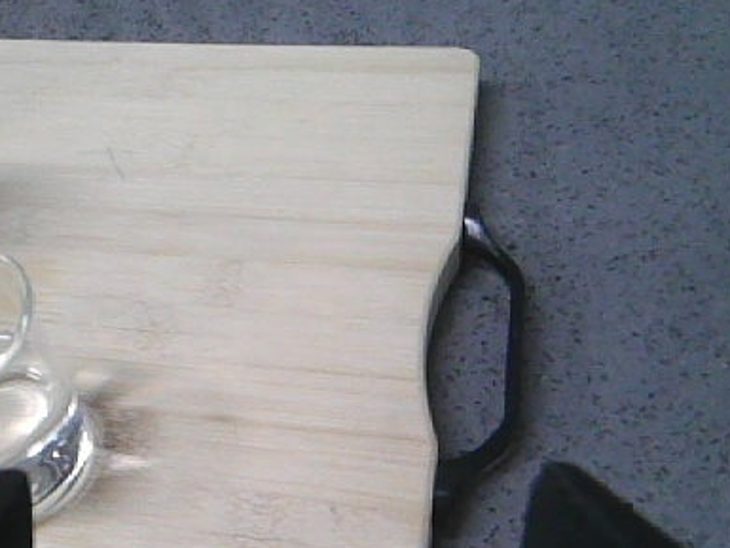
closer to camera: the point at (279, 46) or the point at (547, 387)?
Answer:
It's the point at (547, 387).
please estimate depth for the point at (482, 382)
Measure in cm. Round it.
Answer:
Estimated at 28 cm.
Of the point at (492, 387) and the point at (719, 167), which sits deeper in the scene?
Answer:
The point at (719, 167) is deeper.
What distance separates the point at (545, 349) from the camera in cm? Round it.
Answer:
I'd estimate 29 cm.
Estimate depth: the point at (691, 264). Measure in cm. Round it.
Answer:
Looks like 31 cm.
Distance, the point at (691, 264) to the point at (482, 382) in cm? Round it.
Answer:
Somewhere around 8 cm.
